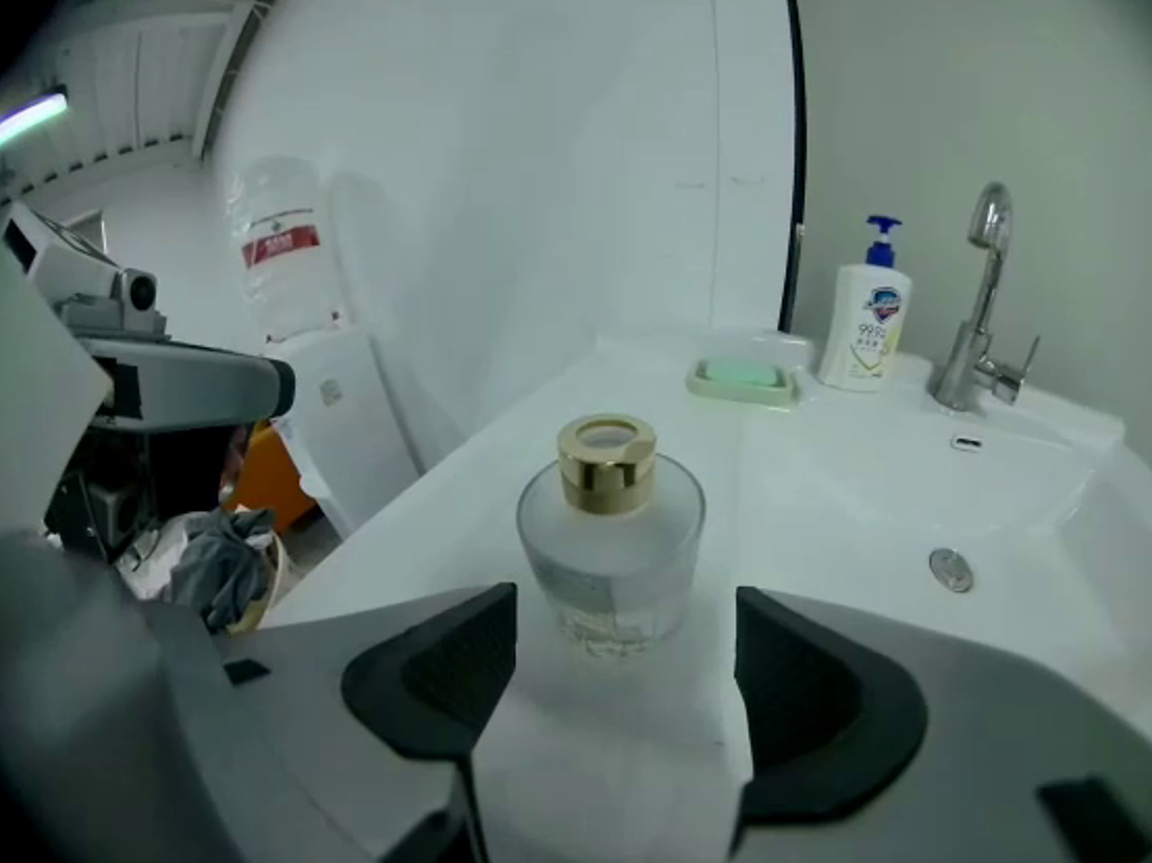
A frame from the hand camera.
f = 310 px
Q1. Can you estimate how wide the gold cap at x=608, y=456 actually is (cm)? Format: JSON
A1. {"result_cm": 2.9}

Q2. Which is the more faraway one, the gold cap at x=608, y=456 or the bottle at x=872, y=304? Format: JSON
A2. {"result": "bottle"}

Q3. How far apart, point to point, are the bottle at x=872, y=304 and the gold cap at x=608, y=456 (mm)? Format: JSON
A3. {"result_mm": 360}

